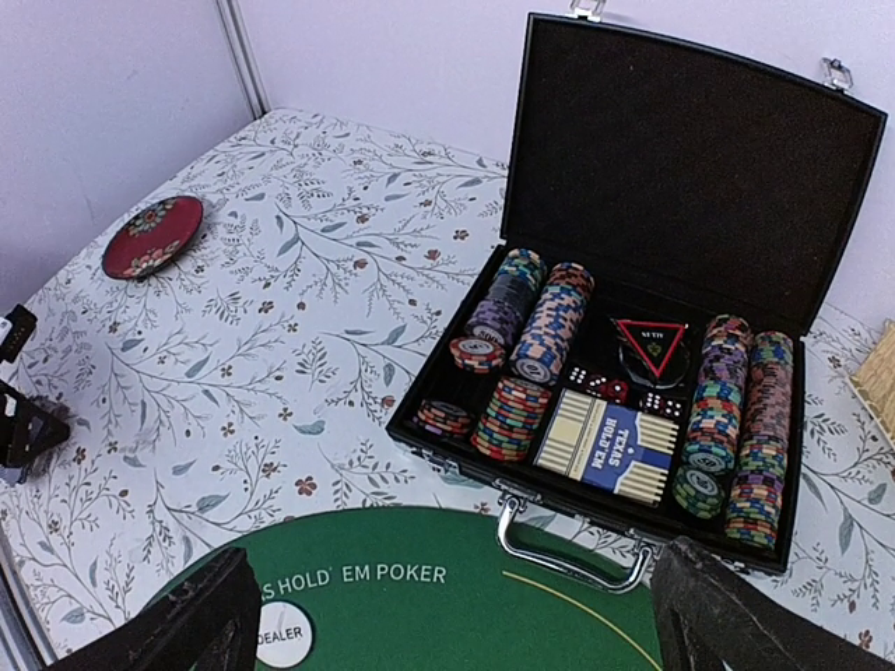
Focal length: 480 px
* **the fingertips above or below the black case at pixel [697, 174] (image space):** Below
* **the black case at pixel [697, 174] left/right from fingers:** Right by 19.3 centimetres
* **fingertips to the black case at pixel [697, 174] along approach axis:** 28.3 centimetres
